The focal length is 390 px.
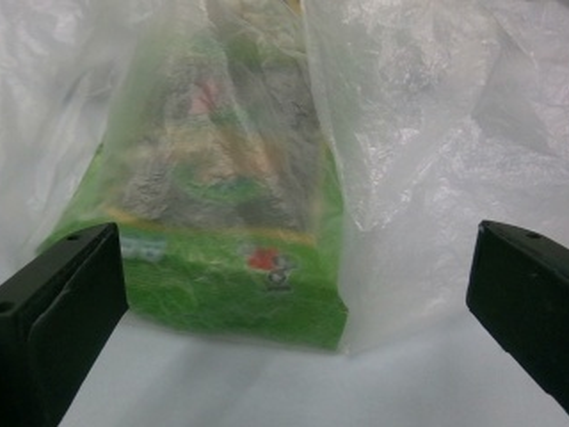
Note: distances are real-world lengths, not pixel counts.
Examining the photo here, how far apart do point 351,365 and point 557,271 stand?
3.90 inches

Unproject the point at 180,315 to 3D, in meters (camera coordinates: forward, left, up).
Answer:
(0.147, 0.040, -0.040)

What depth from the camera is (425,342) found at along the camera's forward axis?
0.16 m

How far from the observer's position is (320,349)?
0.512ft

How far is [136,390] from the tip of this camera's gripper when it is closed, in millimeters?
91

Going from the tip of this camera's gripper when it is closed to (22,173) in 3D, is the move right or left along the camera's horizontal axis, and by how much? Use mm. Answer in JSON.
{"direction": "left", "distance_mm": 132}

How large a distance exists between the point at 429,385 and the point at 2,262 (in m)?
0.18

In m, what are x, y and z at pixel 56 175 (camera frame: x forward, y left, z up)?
(0.182, 0.113, 0.019)

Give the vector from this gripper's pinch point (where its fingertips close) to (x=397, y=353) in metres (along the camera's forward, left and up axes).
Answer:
(0.042, -0.043, -0.048)

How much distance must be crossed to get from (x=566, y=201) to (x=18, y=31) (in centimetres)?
31.0

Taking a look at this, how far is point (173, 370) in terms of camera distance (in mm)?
149

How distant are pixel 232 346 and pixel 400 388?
6.7 cm

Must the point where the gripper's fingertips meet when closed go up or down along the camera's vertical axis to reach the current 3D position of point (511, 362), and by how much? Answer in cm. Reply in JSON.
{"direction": "down", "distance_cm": 5.1}

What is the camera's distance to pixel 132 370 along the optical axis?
0.15 meters

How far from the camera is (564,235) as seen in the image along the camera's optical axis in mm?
182

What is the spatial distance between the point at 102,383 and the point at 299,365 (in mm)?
78

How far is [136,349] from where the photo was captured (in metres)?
0.15

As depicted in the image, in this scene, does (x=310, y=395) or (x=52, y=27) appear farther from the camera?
(x=52, y=27)

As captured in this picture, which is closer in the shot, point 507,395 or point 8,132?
point 507,395

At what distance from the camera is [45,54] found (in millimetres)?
212

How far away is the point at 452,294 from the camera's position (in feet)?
0.54

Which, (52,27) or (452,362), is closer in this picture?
(452,362)

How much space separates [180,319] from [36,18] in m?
0.21

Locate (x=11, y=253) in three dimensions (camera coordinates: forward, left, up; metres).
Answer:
(0.163, 0.121, -0.018)

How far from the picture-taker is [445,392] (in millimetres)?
151
